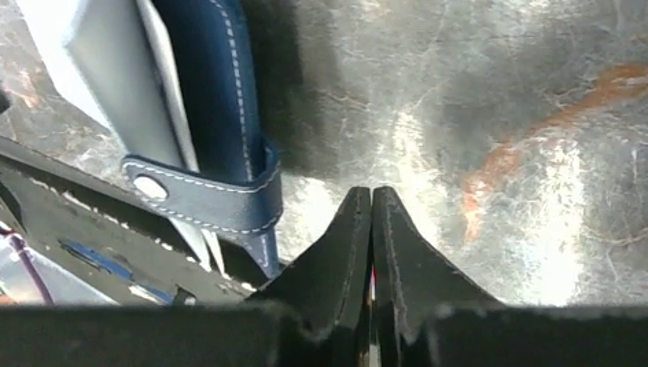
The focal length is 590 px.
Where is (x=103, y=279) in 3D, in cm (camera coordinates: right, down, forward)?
(-16.3, 7.0, 46.7)

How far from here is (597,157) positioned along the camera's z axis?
0.399 ft

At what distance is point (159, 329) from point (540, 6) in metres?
0.099

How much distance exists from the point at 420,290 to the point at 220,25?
0.098m

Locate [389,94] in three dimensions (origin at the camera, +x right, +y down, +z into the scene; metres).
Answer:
(0.017, -0.023, 0.151)

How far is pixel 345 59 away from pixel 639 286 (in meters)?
0.091

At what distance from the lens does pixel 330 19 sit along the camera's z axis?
0.148 m

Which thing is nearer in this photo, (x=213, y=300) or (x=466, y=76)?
(x=466, y=76)

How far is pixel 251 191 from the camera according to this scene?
0.169 meters

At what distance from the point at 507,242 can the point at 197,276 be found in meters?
0.218

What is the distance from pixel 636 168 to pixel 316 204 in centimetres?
11.4

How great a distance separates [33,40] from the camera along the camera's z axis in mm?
281

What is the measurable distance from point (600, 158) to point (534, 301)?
5.9 cm

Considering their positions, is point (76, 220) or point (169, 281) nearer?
point (169, 281)

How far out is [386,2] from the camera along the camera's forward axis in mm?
132

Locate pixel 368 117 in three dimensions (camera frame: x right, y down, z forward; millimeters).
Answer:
(13, -18, 162)

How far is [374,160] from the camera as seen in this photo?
0.173 m

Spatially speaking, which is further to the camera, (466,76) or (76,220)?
(76,220)

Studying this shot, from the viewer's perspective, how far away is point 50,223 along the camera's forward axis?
47.4 centimetres

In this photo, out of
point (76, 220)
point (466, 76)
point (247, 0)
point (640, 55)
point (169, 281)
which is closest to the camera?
point (640, 55)

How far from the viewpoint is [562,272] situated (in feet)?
0.496

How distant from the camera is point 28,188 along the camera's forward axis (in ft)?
1.499

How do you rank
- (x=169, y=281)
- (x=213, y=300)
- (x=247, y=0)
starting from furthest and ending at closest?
(x=169, y=281), (x=213, y=300), (x=247, y=0)
